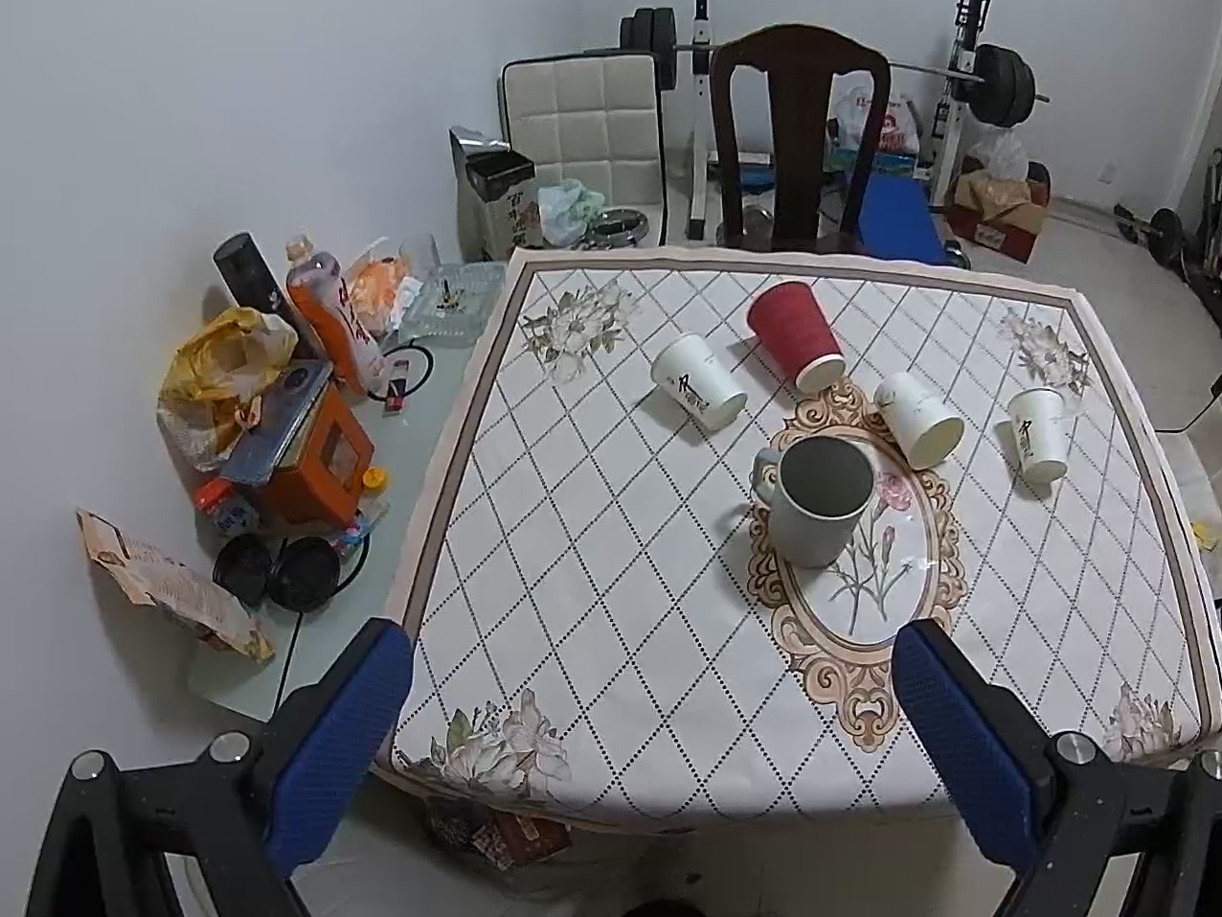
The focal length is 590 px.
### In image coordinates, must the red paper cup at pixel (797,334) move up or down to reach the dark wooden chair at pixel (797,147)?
up

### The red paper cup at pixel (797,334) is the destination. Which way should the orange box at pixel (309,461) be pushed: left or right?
right

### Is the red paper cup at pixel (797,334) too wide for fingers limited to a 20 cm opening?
no

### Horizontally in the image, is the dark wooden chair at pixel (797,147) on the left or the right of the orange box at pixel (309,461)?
right

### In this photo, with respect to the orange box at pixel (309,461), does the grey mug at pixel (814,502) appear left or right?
right

